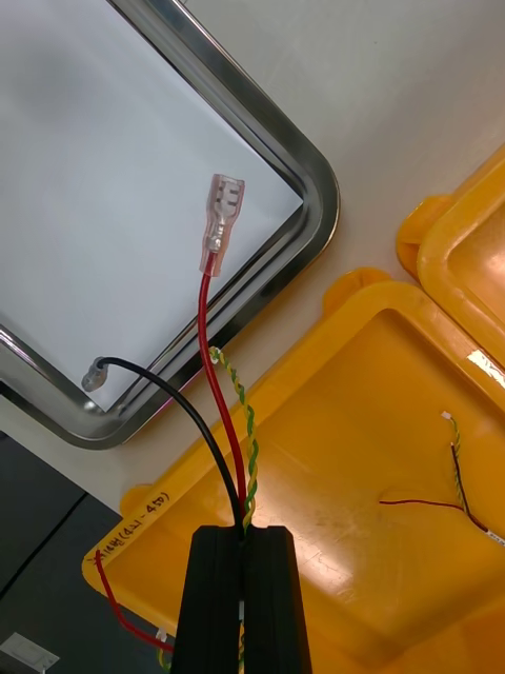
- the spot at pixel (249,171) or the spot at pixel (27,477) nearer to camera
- the spot at pixel (249,171)
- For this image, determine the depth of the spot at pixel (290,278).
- 24.4 centimeters
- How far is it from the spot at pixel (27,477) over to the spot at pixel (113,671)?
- 98.7 centimeters
